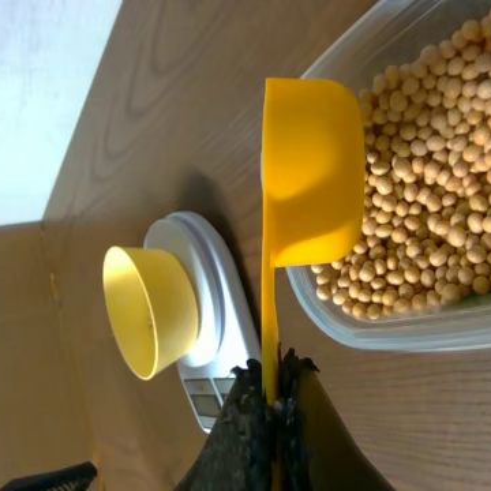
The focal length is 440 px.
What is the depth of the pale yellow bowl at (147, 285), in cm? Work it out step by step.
Physical size ≈ 10.0 cm
Edge pixels: (137, 248), (166, 366)
Size in pixels = √((166 - 137)² + (366 - 248)²) = 122 px
Depth = focal length · physical size / size in pixels = 440 · 10.0 / 122 = 36.1 cm
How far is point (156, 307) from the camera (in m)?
0.343
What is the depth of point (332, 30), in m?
0.261
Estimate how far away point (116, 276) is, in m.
0.423
